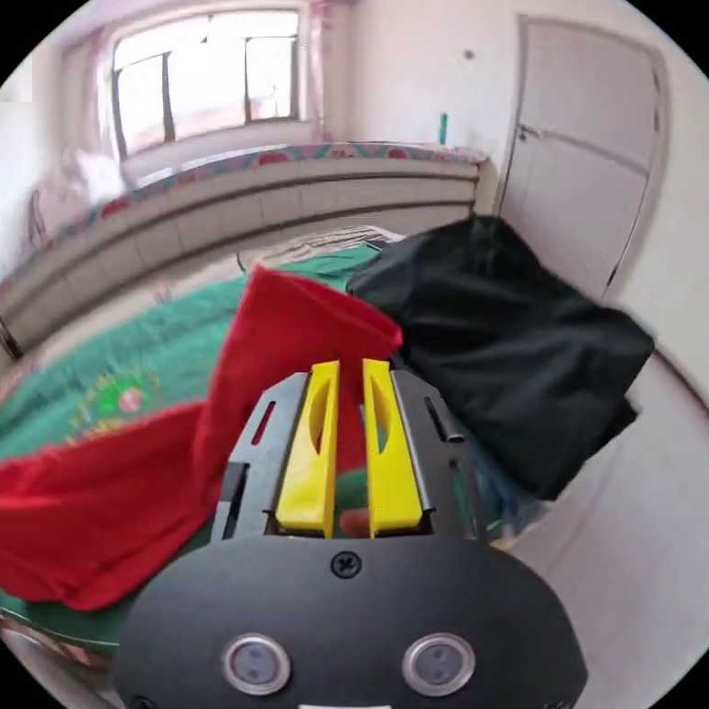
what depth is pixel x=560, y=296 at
37.2 centimeters.
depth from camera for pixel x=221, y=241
134.2 centimeters.
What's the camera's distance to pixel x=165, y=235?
113.1 centimeters.
